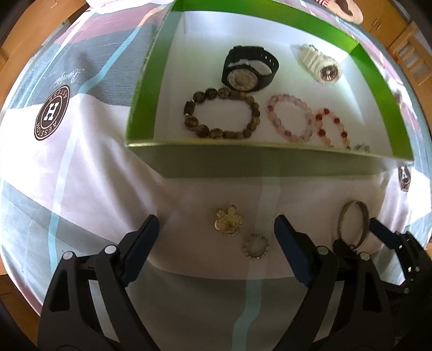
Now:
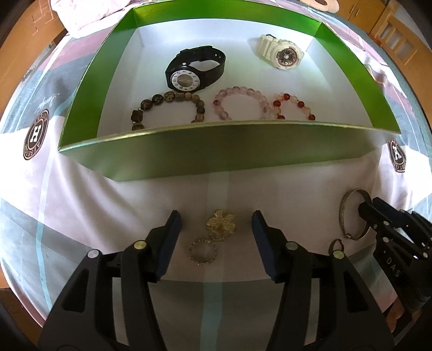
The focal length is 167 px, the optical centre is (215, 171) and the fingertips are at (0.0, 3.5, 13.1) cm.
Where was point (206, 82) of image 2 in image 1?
[261, 85]
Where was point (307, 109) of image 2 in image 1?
[341, 126]
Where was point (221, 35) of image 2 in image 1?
[263, 35]
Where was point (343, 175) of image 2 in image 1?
[361, 189]
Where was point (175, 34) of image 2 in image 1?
[220, 26]
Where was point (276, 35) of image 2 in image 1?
[316, 47]
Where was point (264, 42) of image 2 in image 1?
[310, 54]
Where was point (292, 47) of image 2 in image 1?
[335, 64]
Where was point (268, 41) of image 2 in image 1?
[315, 54]
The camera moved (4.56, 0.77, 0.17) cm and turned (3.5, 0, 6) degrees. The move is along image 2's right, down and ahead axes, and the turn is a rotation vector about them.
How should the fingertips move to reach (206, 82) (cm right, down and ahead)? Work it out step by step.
Same point in image 1: (261, 85)
Lens distortion: too large to triangulate
Depth ≈ 14.6 cm
Right of the camera ≈ -0.9 cm
Down from the camera ≈ -8.7 cm
Offset = (right, down, depth) − fingertips = (-0.9, -8.7, 14.6) − (0.0, 3.5, 13.1) = (-0.9, -12.2, 1.5) cm
Between the fingers? no
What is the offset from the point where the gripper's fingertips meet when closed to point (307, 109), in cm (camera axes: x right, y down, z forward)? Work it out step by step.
Same point in image 1: (341, 126)
Lens distortion: too large to triangulate
Depth ≈ 15.9 cm
Right of the camera ≈ 10.4 cm
Down from the camera ≈ -7.1 cm
Offset = (right, down, depth) − fingertips = (10.4, -7.1, 15.9) − (0.0, 3.5, 13.1) = (10.4, -10.6, 2.8) cm
Between the fingers? no
